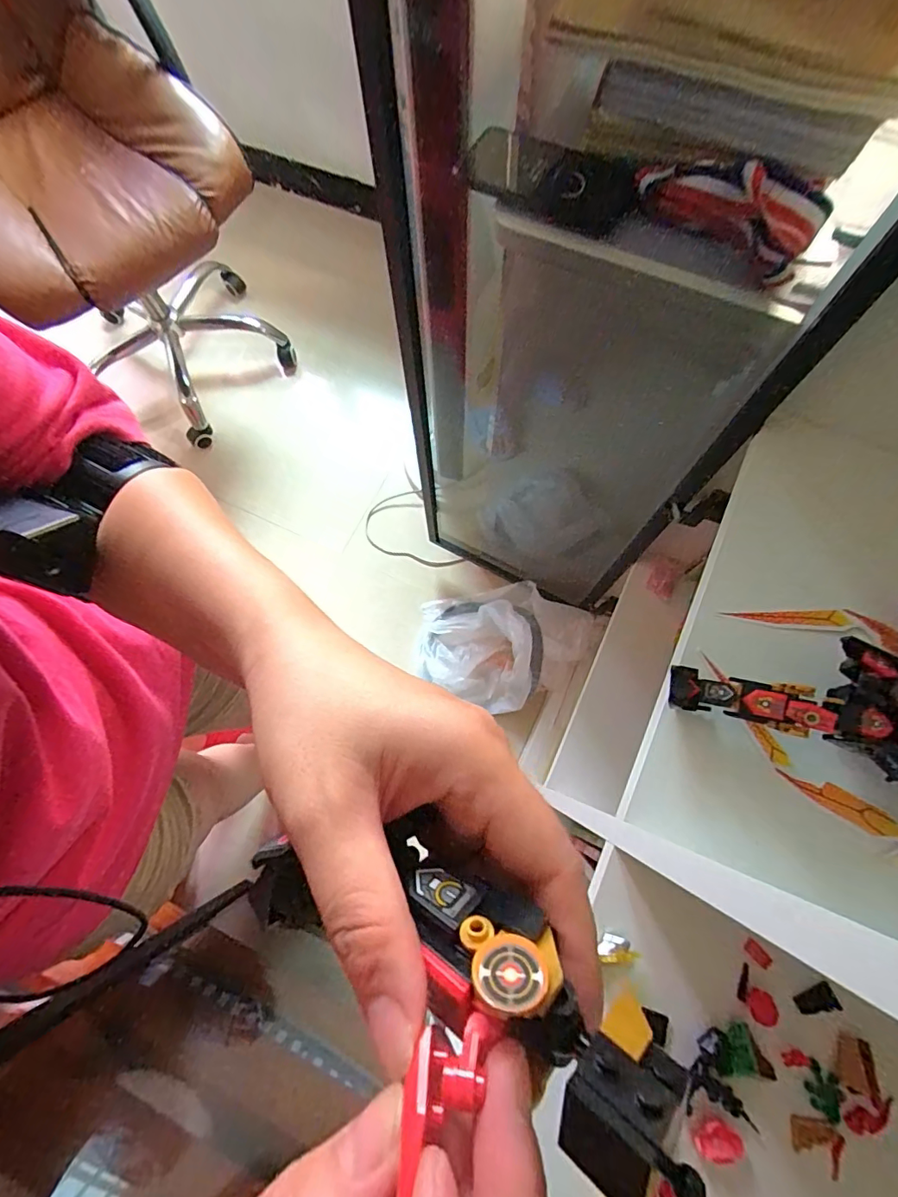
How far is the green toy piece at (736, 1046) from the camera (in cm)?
29.1
